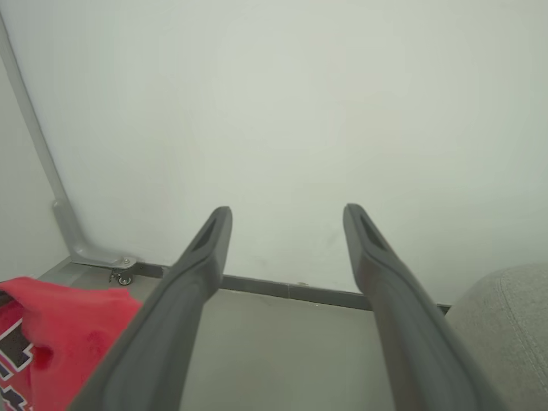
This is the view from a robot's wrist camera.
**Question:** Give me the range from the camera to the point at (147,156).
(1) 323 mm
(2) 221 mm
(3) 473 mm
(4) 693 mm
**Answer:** (4)

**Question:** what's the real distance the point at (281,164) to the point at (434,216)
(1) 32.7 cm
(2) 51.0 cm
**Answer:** (1)

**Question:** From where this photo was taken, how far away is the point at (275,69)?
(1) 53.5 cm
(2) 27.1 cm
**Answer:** (1)

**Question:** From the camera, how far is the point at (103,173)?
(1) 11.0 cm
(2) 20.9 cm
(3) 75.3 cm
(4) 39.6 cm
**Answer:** (3)

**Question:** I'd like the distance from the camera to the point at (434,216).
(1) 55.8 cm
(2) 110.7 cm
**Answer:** (1)

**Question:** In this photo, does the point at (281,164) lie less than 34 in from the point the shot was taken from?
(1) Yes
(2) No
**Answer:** (1)

